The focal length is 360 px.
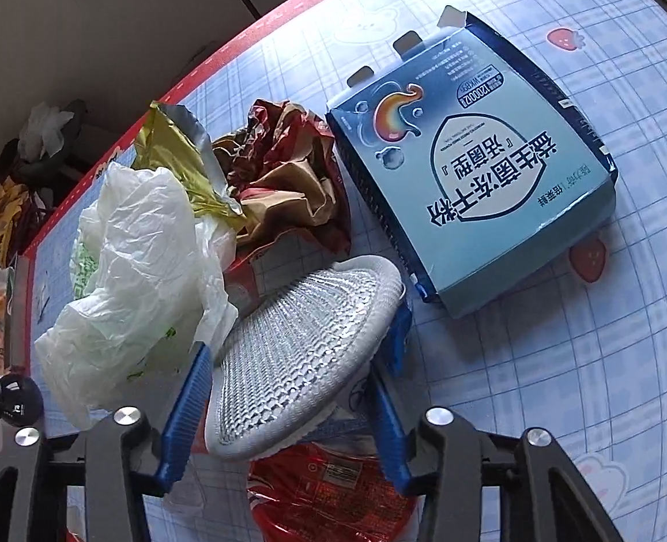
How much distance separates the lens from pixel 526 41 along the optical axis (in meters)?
0.190

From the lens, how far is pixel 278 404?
0.095 meters

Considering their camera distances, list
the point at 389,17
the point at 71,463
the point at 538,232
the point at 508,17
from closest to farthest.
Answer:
the point at 71,463, the point at 538,232, the point at 508,17, the point at 389,17

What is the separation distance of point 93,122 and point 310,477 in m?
1.342

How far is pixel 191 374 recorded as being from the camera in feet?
0.314

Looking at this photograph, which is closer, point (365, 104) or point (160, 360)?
point (160, 360)

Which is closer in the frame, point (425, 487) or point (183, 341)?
point (425, 487)

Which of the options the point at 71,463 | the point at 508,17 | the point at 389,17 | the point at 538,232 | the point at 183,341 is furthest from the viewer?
the point at 389,17

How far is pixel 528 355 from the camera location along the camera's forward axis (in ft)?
0.549

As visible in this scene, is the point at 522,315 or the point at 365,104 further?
the point at 365,104

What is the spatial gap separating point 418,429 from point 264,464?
0.143 meters

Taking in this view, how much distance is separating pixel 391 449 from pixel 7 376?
69.3cm

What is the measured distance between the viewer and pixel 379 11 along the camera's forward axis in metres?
0.257

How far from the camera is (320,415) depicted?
0.094 metres

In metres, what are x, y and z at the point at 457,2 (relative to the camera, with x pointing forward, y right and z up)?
(0.221, 0.114, 0.220)

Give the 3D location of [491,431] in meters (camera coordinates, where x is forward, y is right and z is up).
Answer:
(0.167, 0.089, -0.087)

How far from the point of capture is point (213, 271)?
174 millimetres

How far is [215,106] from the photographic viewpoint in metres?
0.340

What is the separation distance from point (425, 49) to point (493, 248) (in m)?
0.133

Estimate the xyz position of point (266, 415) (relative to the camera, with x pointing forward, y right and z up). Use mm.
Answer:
(94, -18, -41)

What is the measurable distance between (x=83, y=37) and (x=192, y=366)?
1242mm

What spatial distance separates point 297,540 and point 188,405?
0.445 feet

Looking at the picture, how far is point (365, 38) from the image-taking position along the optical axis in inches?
10.23
